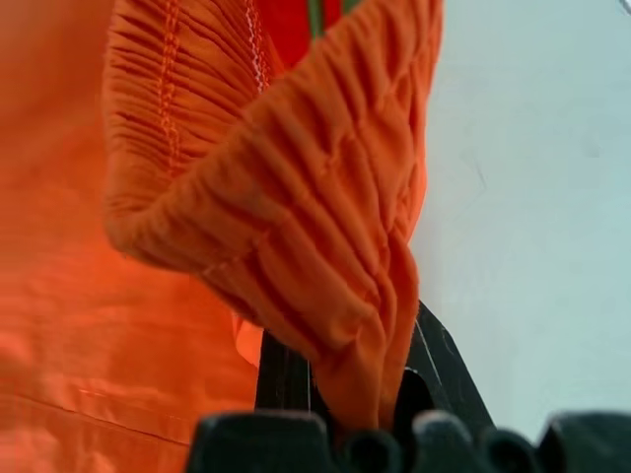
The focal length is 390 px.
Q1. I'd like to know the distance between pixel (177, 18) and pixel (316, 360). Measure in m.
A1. about 0.089 metres

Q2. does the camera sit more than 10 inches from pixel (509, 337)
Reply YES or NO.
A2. NO

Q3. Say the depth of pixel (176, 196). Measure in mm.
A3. about 64 millimetres

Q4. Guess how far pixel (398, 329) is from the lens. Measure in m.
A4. about 0.063 metres

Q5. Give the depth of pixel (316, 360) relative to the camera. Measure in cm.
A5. about 6.1 centimetres

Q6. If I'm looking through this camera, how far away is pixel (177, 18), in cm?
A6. about 9.7 centimetres

